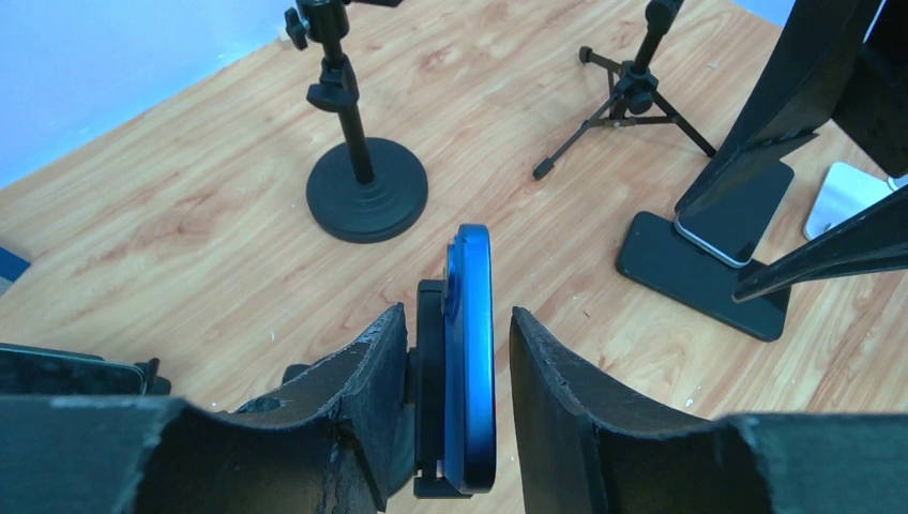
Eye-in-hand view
<question>How far is the stand near (367, 187) beyond where the jaws currently end, along the gripper axis?</question>
<answer>9.2 inches</answer>
<question>Is the stand near (367, 187) leftward or rightward of the gripper?</question>
<answer>left</answer>
<question>how far r the fingers from the blue phone</question>
<answer>1.4 inches</answer>
